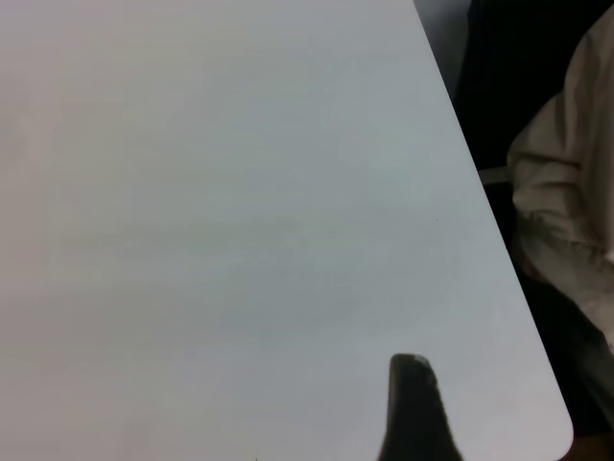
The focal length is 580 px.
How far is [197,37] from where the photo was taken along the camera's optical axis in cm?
65.1

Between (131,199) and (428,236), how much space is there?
0.27 m

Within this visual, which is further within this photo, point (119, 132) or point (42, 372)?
point (119, 132)

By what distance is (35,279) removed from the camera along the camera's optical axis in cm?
48.2

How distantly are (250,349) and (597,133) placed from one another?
1.609 feet

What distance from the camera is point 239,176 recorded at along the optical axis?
0.55 m

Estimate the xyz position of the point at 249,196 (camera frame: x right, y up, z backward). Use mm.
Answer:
(-48, 36, -541)

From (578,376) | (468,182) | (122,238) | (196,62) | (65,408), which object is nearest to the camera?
(65,408)

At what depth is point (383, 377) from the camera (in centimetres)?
45.6

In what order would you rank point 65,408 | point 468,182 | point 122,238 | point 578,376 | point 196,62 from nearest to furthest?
1. point 65,408
2. point 122,238
3. point 468,182
4. point 196,62
5. point 578,376

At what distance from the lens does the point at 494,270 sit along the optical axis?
515mm

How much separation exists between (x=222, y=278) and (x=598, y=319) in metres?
0.46

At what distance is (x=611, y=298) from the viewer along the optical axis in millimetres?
676

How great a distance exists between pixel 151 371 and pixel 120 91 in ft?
0.99

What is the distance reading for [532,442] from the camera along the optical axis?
43.7 cm

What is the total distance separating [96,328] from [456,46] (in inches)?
34.31

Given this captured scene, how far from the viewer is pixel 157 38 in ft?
2.12

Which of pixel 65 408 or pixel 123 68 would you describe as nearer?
pixel 65 408

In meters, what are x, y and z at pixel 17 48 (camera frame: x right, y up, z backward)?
(-0.301, 0.198, -0.624)

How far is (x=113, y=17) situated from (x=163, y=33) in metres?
0.06

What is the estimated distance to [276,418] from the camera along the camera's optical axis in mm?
434

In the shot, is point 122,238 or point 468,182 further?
point 468,182

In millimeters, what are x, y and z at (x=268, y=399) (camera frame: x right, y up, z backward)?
(-25, -123, -441)
